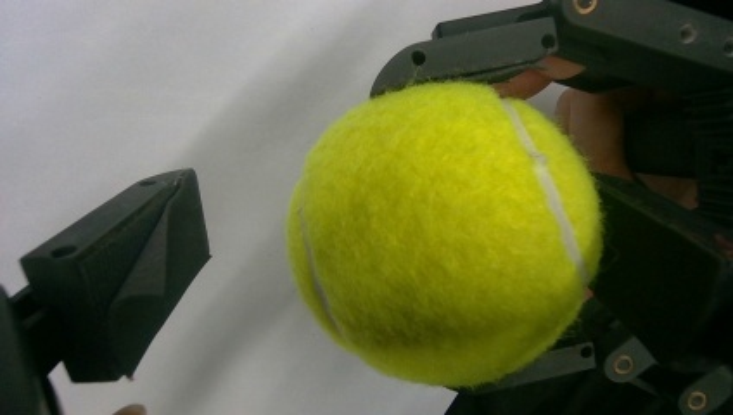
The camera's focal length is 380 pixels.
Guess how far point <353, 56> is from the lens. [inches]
7 inches
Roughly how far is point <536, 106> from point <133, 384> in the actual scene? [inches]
9 inches
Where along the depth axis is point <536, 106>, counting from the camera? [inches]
8 inches
